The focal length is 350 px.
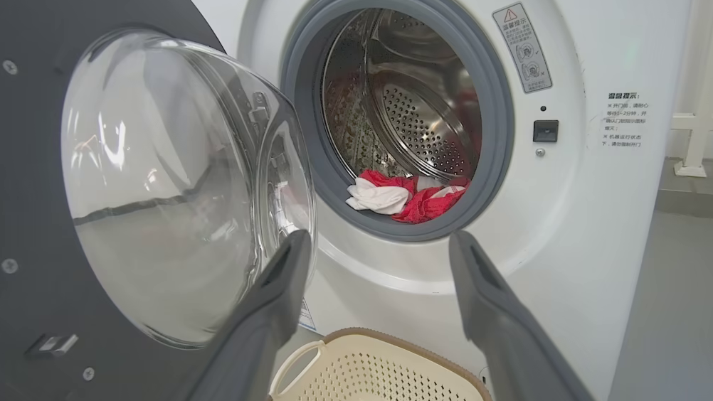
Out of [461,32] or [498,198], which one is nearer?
[461,32]

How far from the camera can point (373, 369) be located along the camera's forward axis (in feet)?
1.836

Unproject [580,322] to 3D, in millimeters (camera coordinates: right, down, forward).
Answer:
(235, 128, 362)

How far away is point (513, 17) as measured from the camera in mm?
286

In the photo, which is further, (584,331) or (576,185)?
(584,331)

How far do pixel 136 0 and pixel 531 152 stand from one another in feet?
1.160

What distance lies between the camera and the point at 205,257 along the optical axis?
27.2 centimetres

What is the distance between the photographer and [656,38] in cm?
22.6

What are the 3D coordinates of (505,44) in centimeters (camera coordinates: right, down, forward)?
(13.3, -13.9, 29.9)

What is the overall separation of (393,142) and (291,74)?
0.367m

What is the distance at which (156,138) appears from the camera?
24.2 centimetres

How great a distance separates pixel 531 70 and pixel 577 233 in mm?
158

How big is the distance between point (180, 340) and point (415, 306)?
32.5 cm

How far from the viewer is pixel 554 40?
275 millimetres

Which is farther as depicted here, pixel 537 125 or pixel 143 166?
pixel 537 125

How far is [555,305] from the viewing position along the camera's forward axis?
36.9 centimetres

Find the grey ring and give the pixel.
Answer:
[405, 194]

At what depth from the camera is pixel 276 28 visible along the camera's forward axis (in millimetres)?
438
